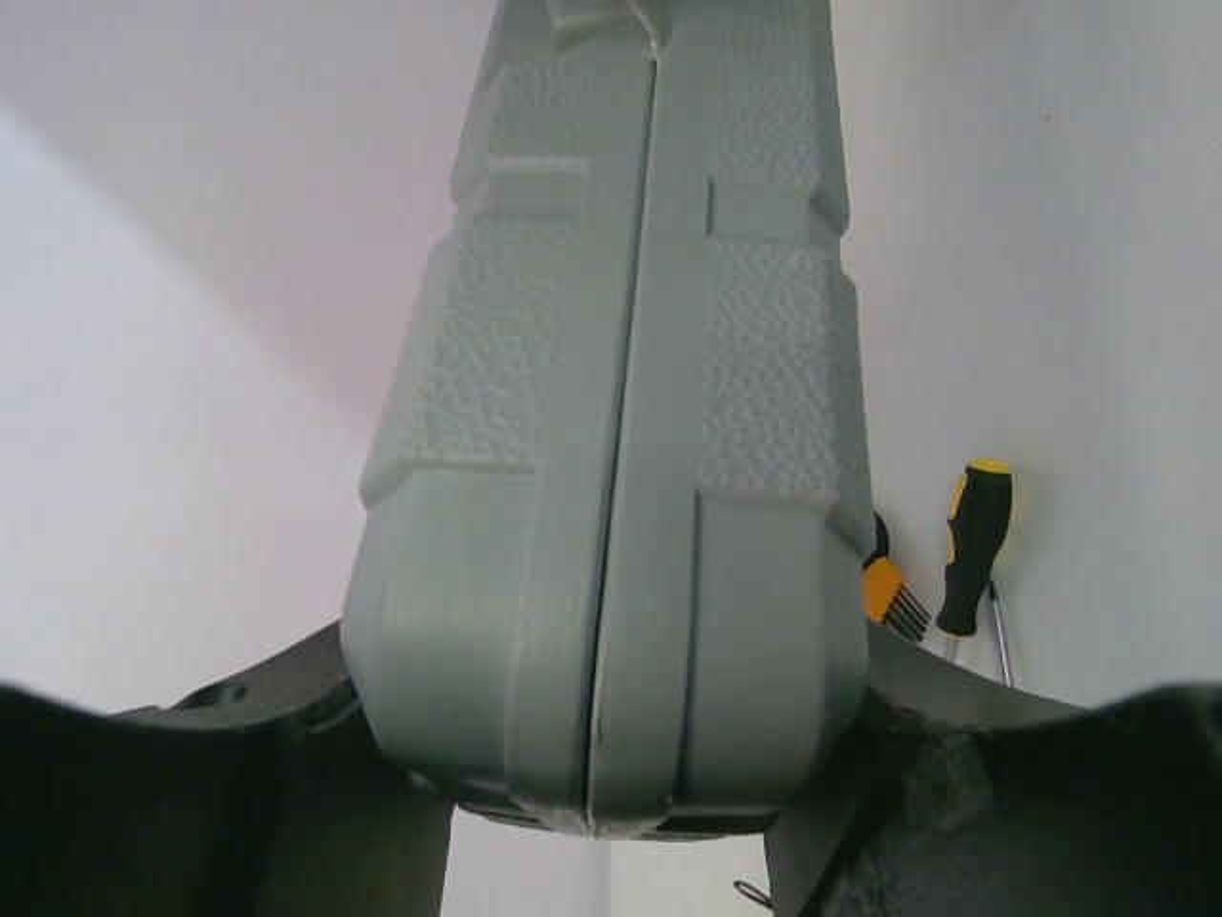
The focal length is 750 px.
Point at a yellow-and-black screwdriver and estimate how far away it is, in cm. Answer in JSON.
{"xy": [978, 524], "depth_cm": 32.7}
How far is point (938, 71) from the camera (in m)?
0.389
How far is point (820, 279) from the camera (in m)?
0.074
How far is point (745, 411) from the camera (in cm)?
6.6
